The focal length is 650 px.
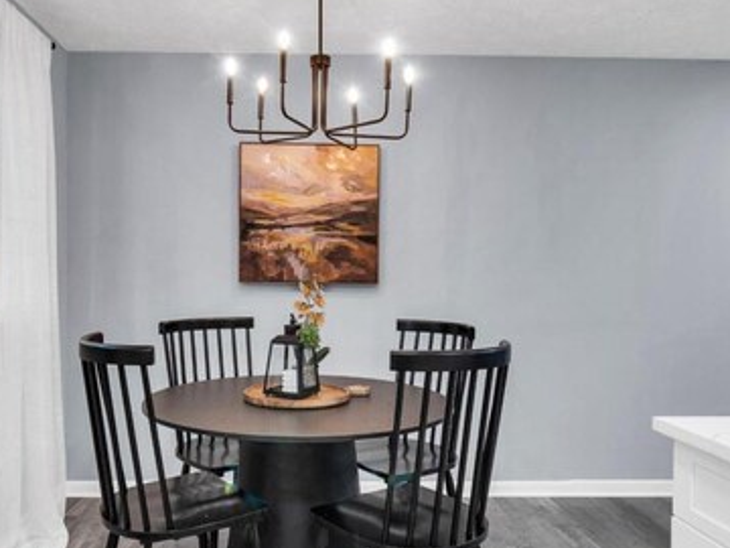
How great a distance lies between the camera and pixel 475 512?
190 centimetres

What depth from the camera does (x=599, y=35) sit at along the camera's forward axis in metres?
3.49

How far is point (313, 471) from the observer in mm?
2161

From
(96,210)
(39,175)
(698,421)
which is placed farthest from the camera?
(96,210)

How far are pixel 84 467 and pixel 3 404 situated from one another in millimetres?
1132

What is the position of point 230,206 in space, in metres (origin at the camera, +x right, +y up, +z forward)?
(-0.77, 0.38, 3.62)

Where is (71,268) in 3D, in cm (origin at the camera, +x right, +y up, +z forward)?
(-166, 3, 353)

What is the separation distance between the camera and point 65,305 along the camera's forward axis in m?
3.50

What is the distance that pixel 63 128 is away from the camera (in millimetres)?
3497

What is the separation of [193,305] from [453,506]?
2.12 metres

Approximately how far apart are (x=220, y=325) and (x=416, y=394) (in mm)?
1118

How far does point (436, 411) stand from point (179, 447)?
1.07 metres

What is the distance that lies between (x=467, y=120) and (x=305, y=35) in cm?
103

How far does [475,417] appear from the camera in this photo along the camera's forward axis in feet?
12.4

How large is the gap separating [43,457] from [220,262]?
1.38 metres

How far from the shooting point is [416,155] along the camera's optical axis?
3.73 meters

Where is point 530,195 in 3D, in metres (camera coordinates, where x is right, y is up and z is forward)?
(0.93, 0.44, 3.81)

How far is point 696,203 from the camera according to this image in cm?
390

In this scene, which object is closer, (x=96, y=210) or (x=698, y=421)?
(x=698, y=421)

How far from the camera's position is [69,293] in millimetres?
3516

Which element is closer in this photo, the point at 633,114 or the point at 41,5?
the point at 41,5

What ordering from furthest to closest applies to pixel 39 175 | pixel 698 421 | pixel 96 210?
pixel 96 210, pixel 39 175, pixel 698 421
